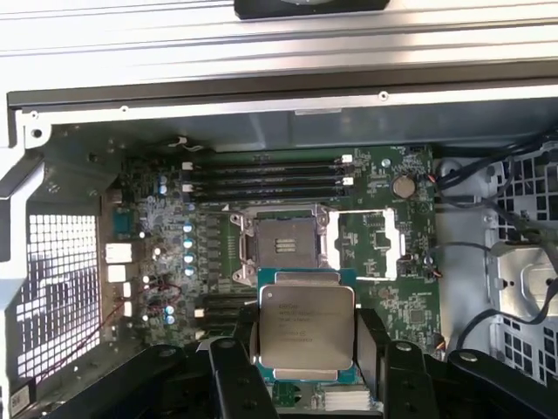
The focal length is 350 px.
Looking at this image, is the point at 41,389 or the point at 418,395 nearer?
the point at 418,395

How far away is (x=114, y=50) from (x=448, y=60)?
0.346 metres

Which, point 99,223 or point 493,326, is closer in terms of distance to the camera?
point 99,223

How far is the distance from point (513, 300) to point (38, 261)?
1.088 feet

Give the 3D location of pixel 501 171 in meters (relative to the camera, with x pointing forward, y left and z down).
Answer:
(0.322, -0.209, -0.040)

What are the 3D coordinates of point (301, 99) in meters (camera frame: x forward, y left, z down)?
(0.180, -0.011, -0.060)

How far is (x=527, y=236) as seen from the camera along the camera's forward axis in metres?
0.260

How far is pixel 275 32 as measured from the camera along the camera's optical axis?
357 millimetres

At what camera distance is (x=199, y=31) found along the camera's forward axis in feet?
1.184

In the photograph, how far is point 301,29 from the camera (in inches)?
14.01

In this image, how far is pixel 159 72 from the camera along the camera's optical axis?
1.184 ft

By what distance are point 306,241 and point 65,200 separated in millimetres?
201

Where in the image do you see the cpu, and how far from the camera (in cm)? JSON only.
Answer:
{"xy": [307, 327], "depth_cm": 15.4}

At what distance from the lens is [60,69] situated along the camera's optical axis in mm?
363

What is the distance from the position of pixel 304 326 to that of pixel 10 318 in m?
0.176

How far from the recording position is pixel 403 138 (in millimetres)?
305

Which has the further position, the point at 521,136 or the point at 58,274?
the point at 521,136

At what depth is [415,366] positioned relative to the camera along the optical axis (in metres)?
0.099
